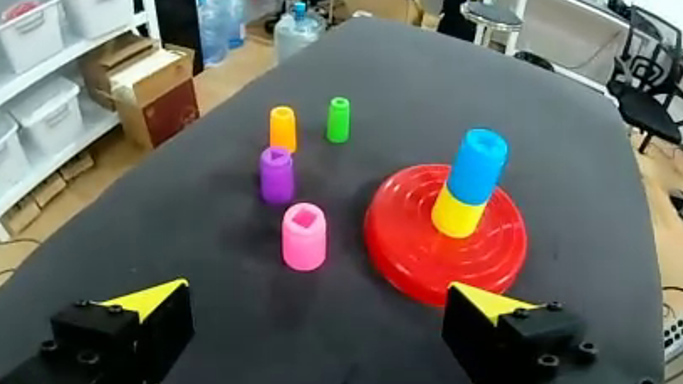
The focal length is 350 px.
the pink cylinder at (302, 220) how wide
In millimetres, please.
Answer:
roughly 37 mm
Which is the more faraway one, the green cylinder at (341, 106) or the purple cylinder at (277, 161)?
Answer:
the green cylinder
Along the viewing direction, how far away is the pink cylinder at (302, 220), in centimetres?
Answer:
roughly 30.6 cm
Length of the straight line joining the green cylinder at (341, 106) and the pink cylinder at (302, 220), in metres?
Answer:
roughly 0.183 m
